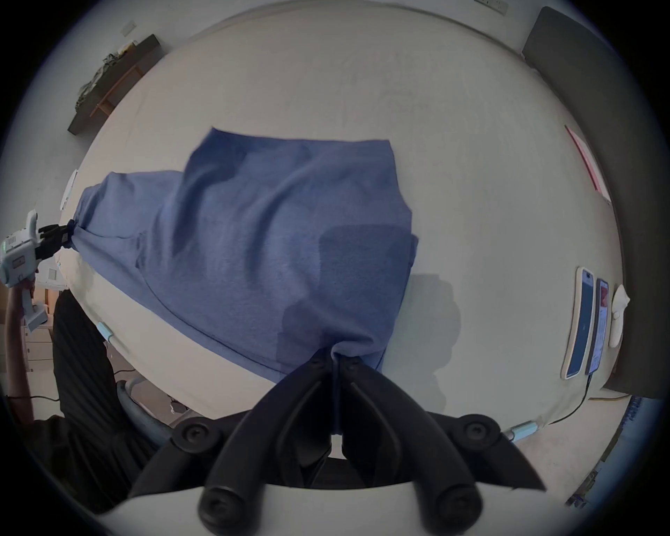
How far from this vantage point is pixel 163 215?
0.490 ft

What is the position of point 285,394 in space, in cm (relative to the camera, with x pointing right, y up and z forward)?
(-1.9, -5.0, 6.7)

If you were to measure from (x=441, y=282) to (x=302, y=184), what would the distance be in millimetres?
135

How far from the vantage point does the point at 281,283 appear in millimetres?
136

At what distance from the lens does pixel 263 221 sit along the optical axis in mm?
143

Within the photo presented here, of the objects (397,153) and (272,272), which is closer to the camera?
(272,272)

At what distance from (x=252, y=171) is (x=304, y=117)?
0.284ft

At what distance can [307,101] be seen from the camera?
0.176 meters

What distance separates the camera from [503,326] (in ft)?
0.438

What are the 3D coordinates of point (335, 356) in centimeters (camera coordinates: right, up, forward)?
(0.0, -4.6, 9.7)

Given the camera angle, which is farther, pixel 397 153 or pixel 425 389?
pixel 397 153

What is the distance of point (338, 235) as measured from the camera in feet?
0.443

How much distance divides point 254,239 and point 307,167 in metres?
0.072

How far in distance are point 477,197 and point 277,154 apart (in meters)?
0.194

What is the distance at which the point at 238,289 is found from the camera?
138 mm

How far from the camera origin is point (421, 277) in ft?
0.474

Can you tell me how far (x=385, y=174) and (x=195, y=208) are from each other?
173 mm

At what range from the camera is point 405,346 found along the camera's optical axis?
13.7 centimetres

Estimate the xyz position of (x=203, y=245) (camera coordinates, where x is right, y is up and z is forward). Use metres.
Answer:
(-0.112, 0.020, 0.147)

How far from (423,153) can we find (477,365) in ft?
0.660

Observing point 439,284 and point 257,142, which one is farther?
point 257,142
